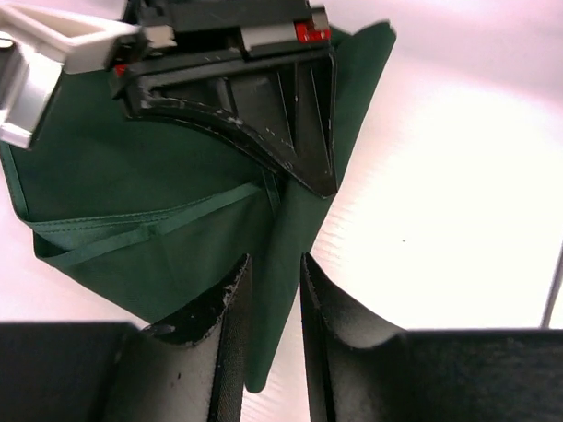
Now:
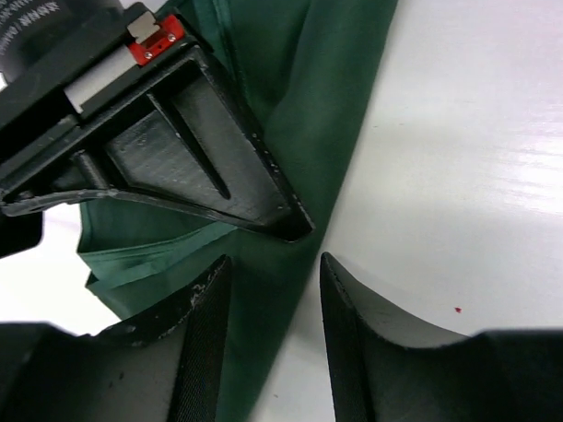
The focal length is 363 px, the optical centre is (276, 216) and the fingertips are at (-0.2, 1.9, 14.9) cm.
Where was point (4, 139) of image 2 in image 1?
[183, 40]
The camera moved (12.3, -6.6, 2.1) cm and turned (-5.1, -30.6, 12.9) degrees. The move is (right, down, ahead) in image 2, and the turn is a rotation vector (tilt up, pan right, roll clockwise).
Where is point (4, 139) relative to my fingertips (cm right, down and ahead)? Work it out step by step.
Same point in image 1: (183, 40)
Lens distortion: small
Corrected for the turn = (183, 40) rotated by (5.1, 30.6, -12.9) degrees = (338, 6)
Disparity in x = 338 - 4 = 334 px
Pixels from centre = 338 - 276 = 62 px
Depth = (focal length * move right - pixels from centre * move ahead) / disparity = (363 * 12.3 - 62 * 2.1) / 334 = (4464.9 - 130.2) / 334 = 4334.7 / 334 = 13.0 cm
Right of the camera ≈ -9.9 cm
Down from the camera ≈ -2.8 cm
From the fingertips = (right, down, depth) - fingertips = (-9.9, -2.8, 13.0) - (-0.2, 1.9, 14.9) = (-9.7, -4.7, -1.9) cm
Would the fingertips close on that exact spot? no
